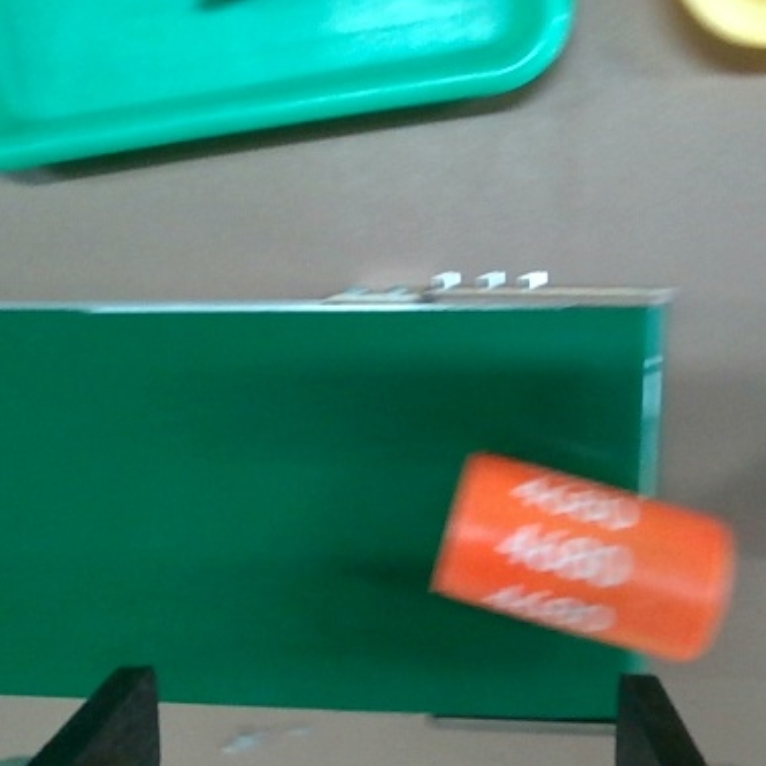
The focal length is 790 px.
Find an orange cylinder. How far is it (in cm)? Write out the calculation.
Location: (546, 546)
Edges: (450, 520), (728, 598)
Size in pixels = sqrt((728 - 450)**2 + (598 - 520)**2) = 289 px
Real size ~ 7.6 cm
Distance = focal length * real size / size in pixels = 790 * 7.6 / 289 = 20.8 cm
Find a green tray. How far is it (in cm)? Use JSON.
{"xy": [57, 45], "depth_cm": 31.7}
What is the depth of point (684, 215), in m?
0.309
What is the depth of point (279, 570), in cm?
28.1
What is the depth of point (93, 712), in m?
0.129
